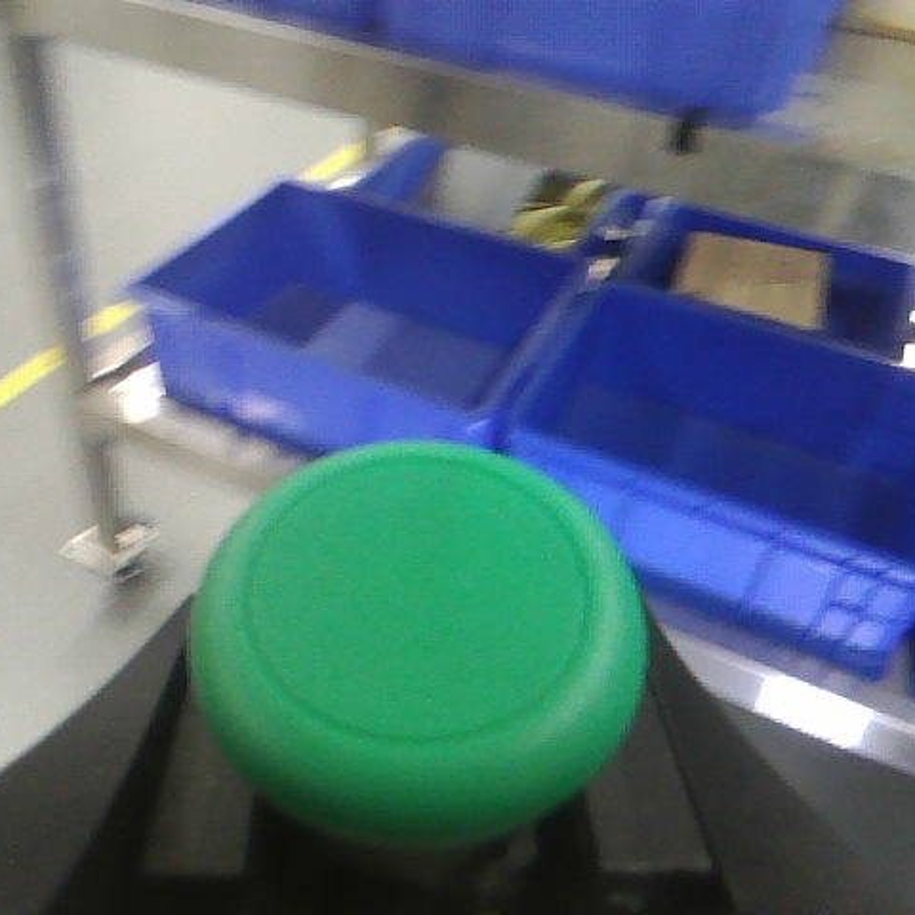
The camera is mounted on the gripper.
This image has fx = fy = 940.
I need the green-capped button at the large blue crate at (774, 475). Do I move it left or right in the picture?
right
To get to the large blue crate at (774, 475), which way along the depth axis does the green-capped button move, closer to the camera or farther from it?
farther
Is a finger opening of 2 centimeters wide enough for the green-capped button?
No.
